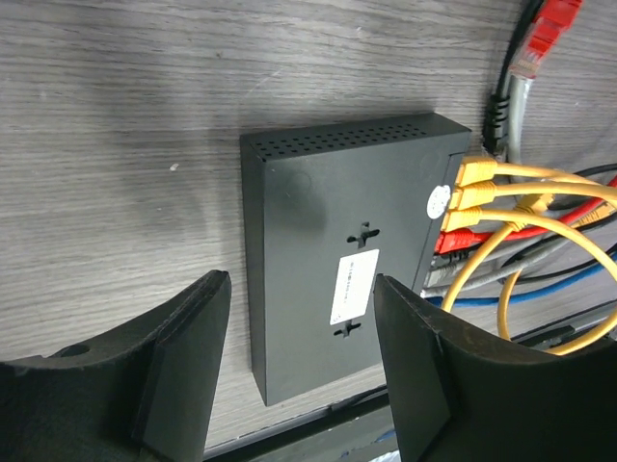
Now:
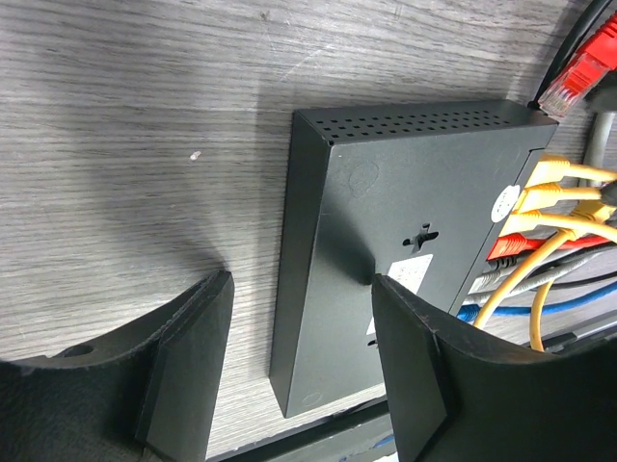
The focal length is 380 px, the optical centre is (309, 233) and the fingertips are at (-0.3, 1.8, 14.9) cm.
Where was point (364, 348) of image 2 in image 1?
[331, 338]
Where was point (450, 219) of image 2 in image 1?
[388, 218]
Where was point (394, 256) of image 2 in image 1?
[342, 252]
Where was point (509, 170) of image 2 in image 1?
[434, 173]
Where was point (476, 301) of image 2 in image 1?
[439, 294]
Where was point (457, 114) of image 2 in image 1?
[381, 128]
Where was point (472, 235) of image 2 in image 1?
[413, 231]
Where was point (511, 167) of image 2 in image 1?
[435, 170]
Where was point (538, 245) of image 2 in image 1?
[486, 238]
